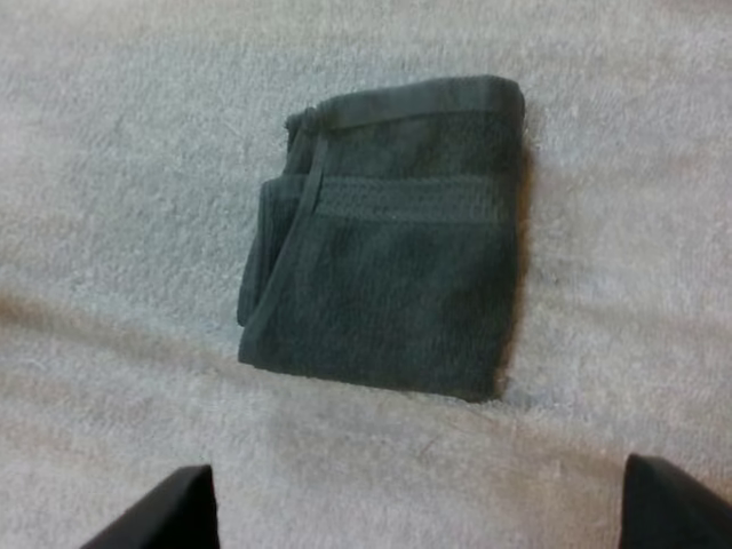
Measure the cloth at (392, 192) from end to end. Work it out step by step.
Real span ≈ 16.6 cm
Endpoints: (364, 383), (408, 85)
Span in the image = √((408 - 364)² + (383 - 85)²) = 301 px
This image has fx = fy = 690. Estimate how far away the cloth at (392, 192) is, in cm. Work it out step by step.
Distance = focal length × real span / span in the image = 690 × 16.6 / 301 = 38.1 cm
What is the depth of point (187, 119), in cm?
45.4
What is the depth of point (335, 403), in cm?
37.5
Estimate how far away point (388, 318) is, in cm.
35.9
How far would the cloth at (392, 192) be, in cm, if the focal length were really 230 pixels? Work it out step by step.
Distance = focal length × real span / span in the image = 230 × 16.6 / 301 = 12.7 cm
